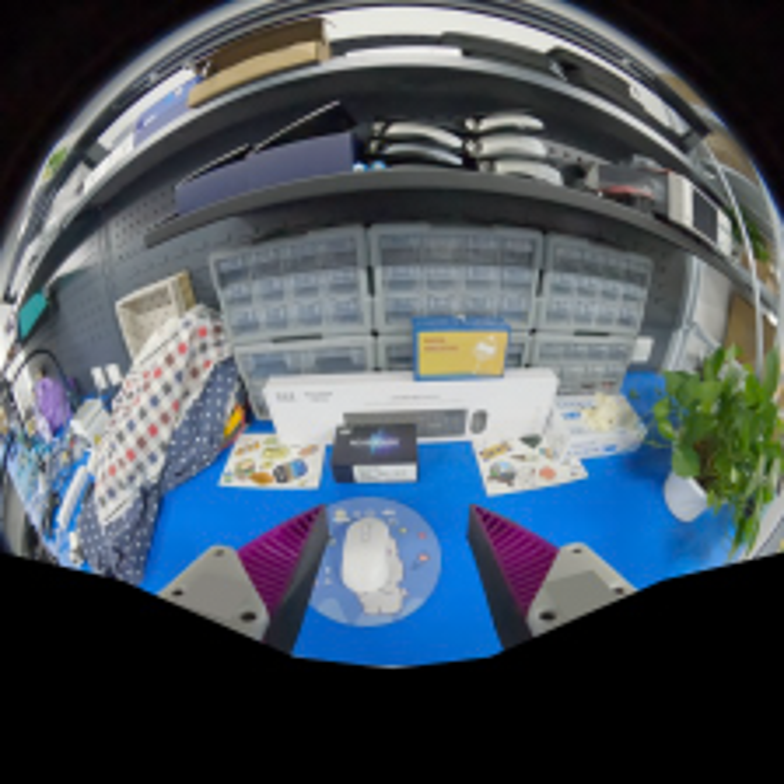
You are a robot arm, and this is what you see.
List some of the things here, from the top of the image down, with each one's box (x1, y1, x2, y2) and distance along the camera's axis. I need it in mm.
- dark blue box: [175, 133, 357, 214]; 281 mm
- clear plastic drawer cabinet: [368, 224, 542, 332]; 451 mm
- clear plastic drawer cabinet: [210, 228, 371, 343]; 474 mm
- clear plastic drawer cabinet: [536, 234, 654, 332]; 451 mm
- polka dot cloth: [94, 304, 231, 525]; 477 mm
- yellow and blue box: [413, 315, 511, 382]; 462 mm
- clear plastic drawer cabinet: [528, 332, 634, 396]; 552 mm
- clear plastic drawer cabinet: [378, 332, 532, 371]; 537 mm
- clear plastic drawer cabinet: [234, 336, 374, 420]; 559 mm
- white keyboard box: [266, 368, 556, 444]; 535 mm
- black box: [332, 424, 420, 483]; 493 mm
- sticker sheet: [220, 434, 326, 490]; 553 mm
- sticker sheet: [472, 438, 588, 497]; 515 mm
- round mouse pad: [312, 497, 441, 626]; 400 mm
- white computer mouse: [340, 518, 392, 592]; 369 mm

